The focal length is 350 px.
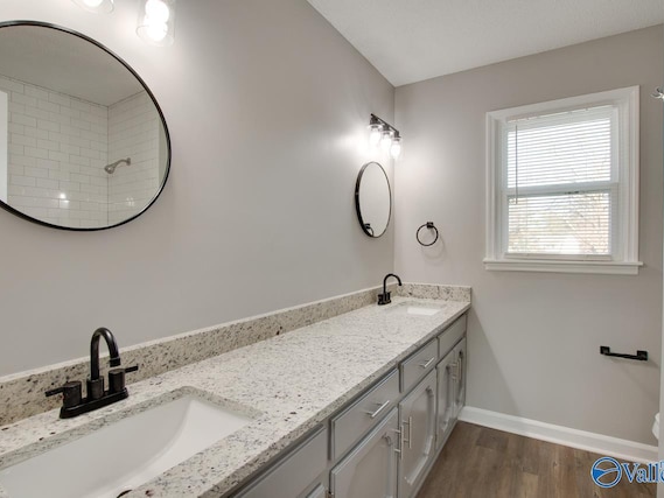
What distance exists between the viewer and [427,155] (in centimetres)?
275

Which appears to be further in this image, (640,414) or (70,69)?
(640,414)

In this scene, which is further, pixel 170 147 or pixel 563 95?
pixel 563 95

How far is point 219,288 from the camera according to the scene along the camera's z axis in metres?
1.40

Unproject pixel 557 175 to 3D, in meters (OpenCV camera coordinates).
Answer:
(1.51, -0.49, 2.34)

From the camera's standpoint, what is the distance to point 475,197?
8.41 feet

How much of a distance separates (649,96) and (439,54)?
1260mm

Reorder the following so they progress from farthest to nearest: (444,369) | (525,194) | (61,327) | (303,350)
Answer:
(525,194) > (444,369) > (303,350) > (61,327)

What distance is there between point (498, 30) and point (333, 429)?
2.38 metres

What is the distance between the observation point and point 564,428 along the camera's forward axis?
2.31 m

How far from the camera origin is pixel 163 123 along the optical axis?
3.86ft

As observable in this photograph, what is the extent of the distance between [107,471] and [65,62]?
1087 millimetres

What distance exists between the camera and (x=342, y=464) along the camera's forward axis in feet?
3.54

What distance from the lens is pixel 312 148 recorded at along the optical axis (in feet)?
6.35

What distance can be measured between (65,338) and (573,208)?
108 inches

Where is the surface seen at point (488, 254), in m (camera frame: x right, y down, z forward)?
(1.13, 0.04, 2.52)

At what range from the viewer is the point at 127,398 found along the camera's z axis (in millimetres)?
976

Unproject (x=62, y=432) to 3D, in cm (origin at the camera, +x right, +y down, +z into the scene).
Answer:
(-63, 43, 81)

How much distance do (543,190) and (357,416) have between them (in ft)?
6.79

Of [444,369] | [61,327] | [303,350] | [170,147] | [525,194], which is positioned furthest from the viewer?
[525,194]

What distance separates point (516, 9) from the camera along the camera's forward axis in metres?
1.93

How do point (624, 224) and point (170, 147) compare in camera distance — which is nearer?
point (170, 147)

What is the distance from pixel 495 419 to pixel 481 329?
64cm
